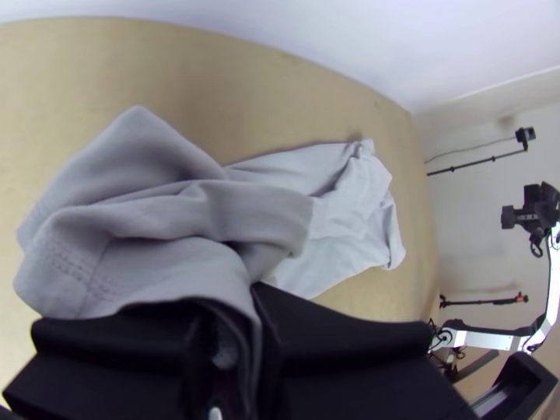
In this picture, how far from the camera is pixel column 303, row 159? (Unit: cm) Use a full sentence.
The range from the camera to pixel column 303, row 159 is 37.3 centimetres.
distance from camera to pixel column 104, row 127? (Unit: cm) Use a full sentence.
The picture puts pixel column 104, row 127 at a depth of 20.5 centimetres.
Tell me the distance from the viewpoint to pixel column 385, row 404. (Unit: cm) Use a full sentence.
Looking through the camera, pixel column 385, row 404 is about 3.3 centimetres away.
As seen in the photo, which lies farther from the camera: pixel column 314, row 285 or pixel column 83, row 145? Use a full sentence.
Given pixel column 314, row 285 and pixel column 83, row 145, the farther one from the lens is pixel column 314, row 285.
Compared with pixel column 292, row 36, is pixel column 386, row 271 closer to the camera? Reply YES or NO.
NO
